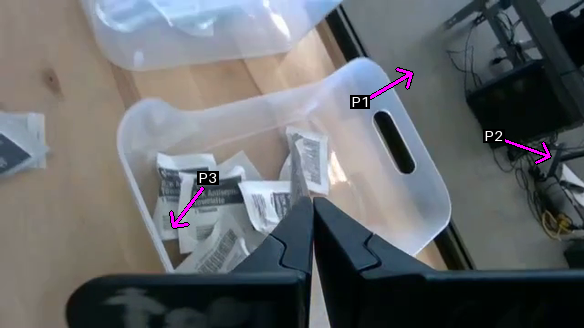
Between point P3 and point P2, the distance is 3.105 m.
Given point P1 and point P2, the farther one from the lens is point P2.
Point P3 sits 0.184 m from the camera.
